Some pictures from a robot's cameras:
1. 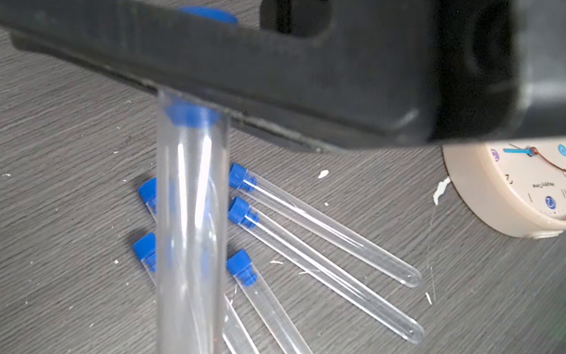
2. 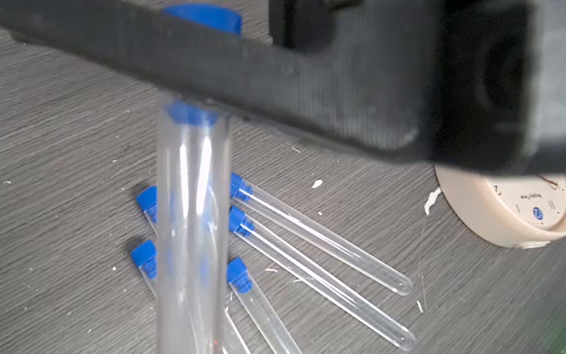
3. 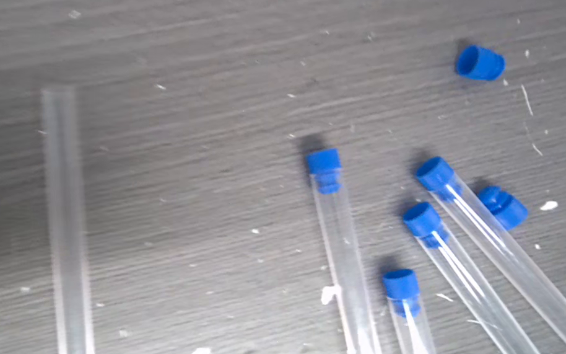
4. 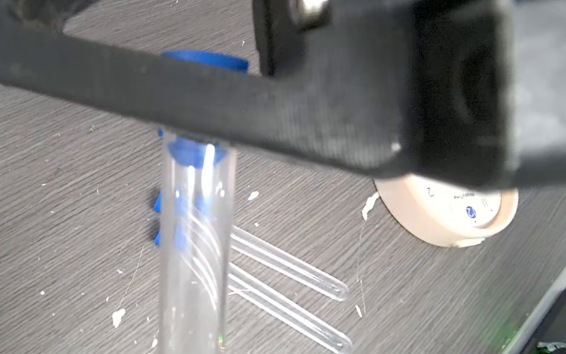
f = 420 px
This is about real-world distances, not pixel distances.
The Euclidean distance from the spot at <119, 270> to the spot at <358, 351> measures 18.7 cm.
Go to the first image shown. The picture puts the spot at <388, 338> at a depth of 31.2 cm.
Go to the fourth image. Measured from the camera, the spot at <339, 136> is 6.1 cm away.
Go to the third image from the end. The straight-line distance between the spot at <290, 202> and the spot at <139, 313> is 13.7 cm.
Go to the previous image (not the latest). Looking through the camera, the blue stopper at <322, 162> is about 21.3 cm away.
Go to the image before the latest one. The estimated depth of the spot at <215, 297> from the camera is 20.2 cm.
